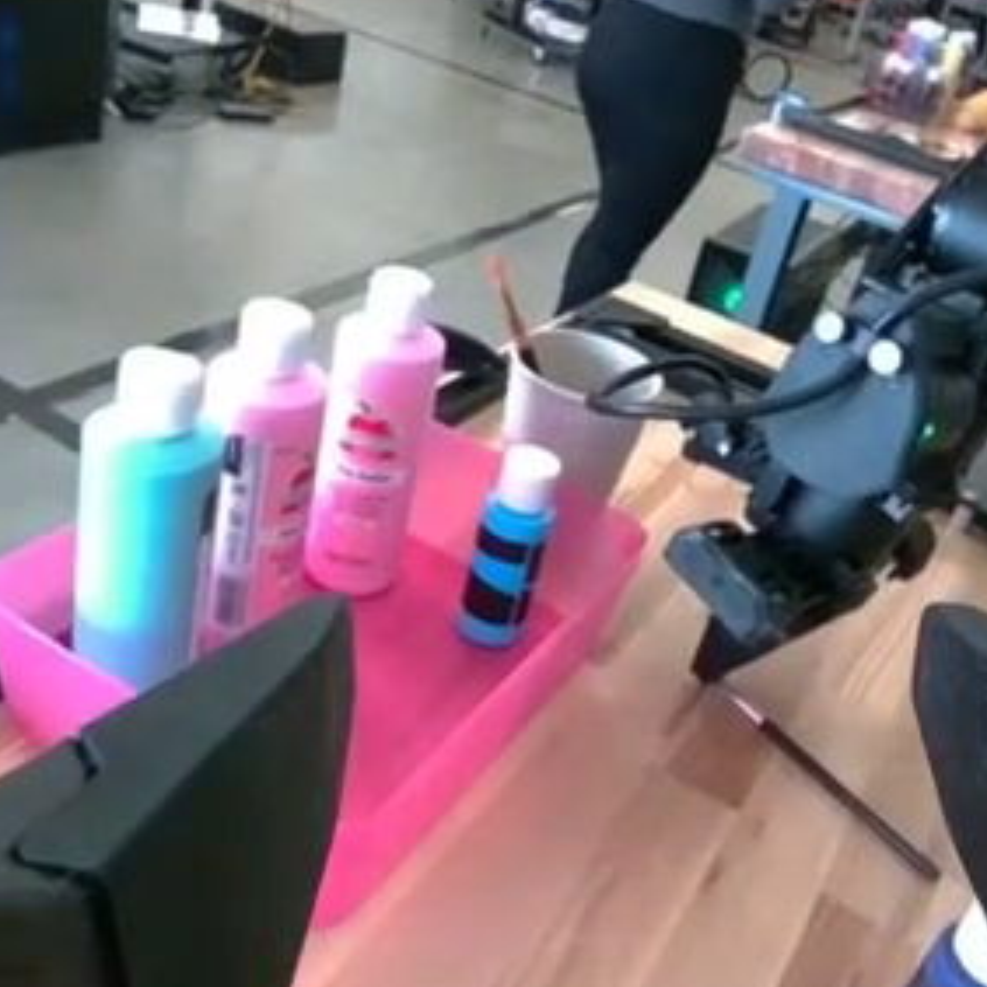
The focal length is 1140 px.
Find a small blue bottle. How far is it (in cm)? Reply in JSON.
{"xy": [516, 516], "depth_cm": 52.3}
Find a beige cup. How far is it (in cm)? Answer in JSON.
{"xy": [586, 358], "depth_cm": 63.0}
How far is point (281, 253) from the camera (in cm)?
317.6
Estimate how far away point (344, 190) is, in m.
3.700
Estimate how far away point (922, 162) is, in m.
1.796
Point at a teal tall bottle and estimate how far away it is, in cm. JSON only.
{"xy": [152, 449], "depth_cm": 39.0}
